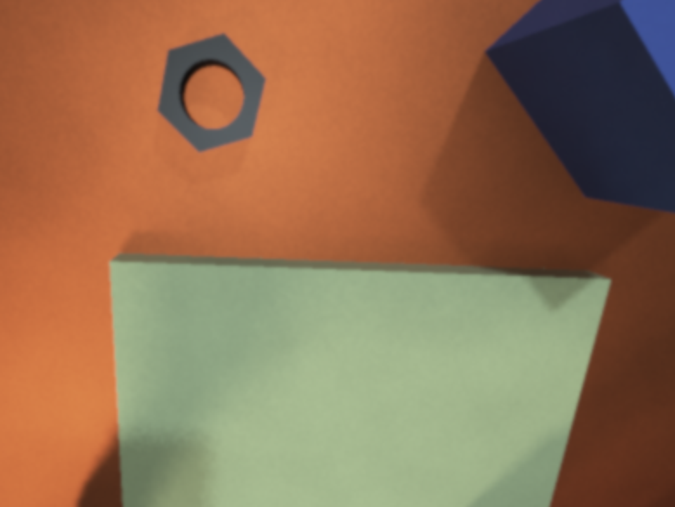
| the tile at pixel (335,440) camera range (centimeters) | 10.4 |
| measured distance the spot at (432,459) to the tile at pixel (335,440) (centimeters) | 2.2 |
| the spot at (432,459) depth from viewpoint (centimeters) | 10.9 |
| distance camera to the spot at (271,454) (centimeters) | 10.2 |
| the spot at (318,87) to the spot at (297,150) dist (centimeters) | 1.1 |
